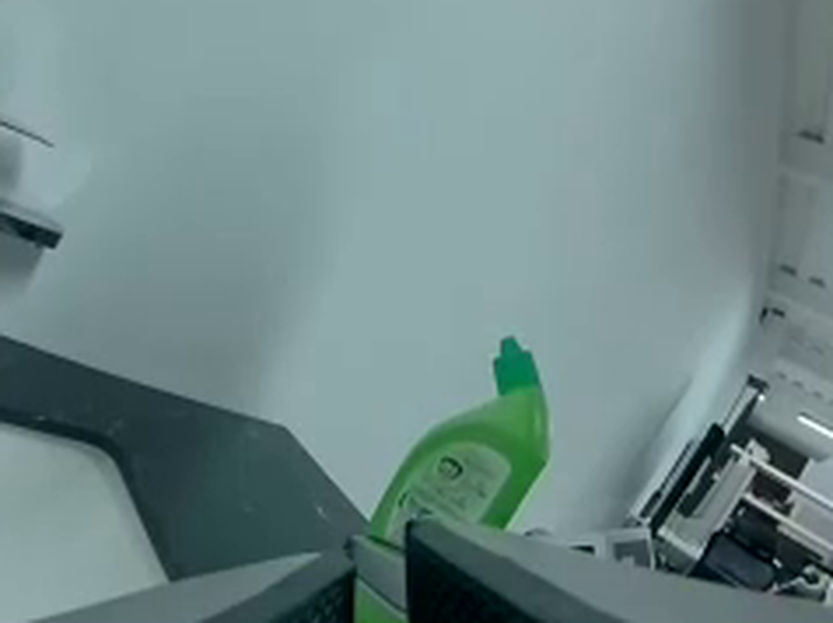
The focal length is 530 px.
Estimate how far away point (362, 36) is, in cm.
54.1
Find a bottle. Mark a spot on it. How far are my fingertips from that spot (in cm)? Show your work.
Where the fingertips would meet: at (409, 518), depth ≈ 11.0 cm
Bottle: at (477, 467), depth ≈ 34.2 cm
Ahead = object depth - fingertip depth = 34.2 - 11.0 = 23.2 cm
Right of the fingertips ≈ 6.2 cm
Down from the fingertips ≈ 7.7 cm
Straight-line distance = √(ahead² + right² + down²) = √(23.2² + 6.2² + 7.7²) = 25.2 cm
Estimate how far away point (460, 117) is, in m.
0.685
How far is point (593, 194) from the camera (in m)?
1.007
